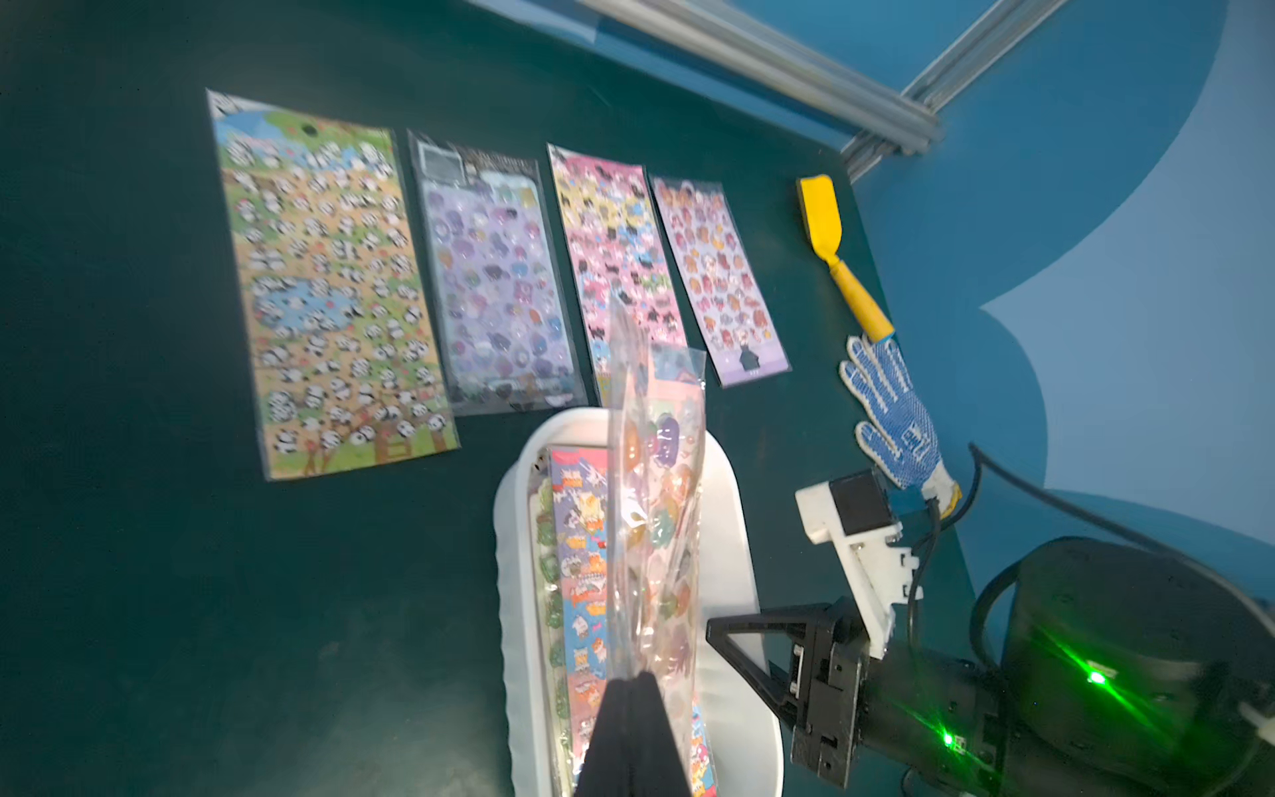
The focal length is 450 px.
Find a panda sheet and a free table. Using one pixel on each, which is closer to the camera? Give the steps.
Panda sheet: pixel (324, 289), depth ≈ 26.7 cm
Free table: pixel (104, 309), depth ≈ 21.9 cm
Comparison: 21.9 < 26.7
Closer: free table
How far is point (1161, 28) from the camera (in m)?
0.427
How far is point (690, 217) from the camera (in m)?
0.437
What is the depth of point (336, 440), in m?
0.252
